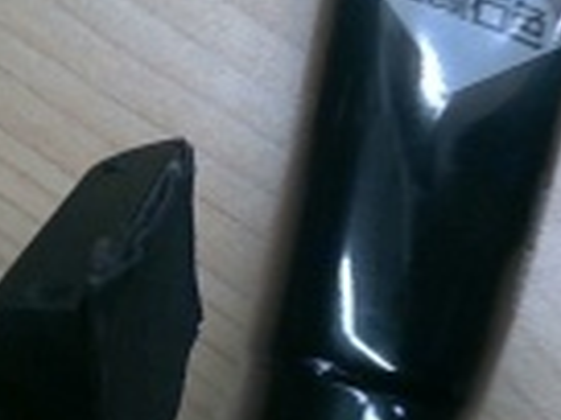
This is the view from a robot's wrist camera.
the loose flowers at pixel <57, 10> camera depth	loose flowers not visible
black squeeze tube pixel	<439, 170>
